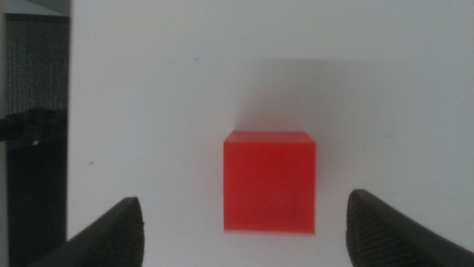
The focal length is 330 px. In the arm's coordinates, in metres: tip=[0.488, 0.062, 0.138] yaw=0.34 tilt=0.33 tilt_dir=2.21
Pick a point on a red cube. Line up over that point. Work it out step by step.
Red cube: pixel (269, 182)
Where the gripper would land: (258, 183)
Error right in the picture ≈ 0.007 m
Error up in the picture ≈ 0.001 m
Picture right, in the arm's axes = (cos(yaw), sin(yaw)) = (cos(0.34), sin(0.34)) = (0.943, 0.333)
Picture up, in the arm's axes = (-sin(yaw), cos(yaw)) = (-0.333, 0.943)
Move = error right · picture right + error up · picture up = 0.007 · (0.943, 0.333) + 0.001 · (-0.333, 0.943) = (0.006, 0.003) m
New position = tip + move = (0.488, 0.062) + (0.006, 0.003) = (0.494, 0.065) m
Distance to move = √(0.006² + 0.003²) = 0.007 m
Lined up before the move (within 0.02 m)? 0.007 < 0.02, so yes
